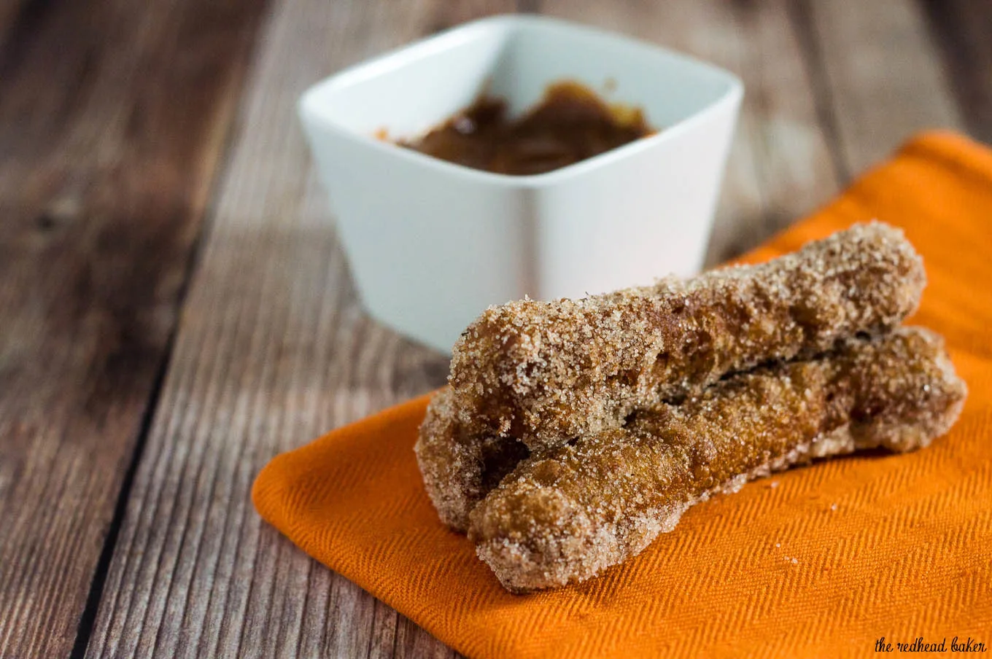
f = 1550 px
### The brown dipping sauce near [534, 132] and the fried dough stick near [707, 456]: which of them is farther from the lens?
the brown dipping sauce

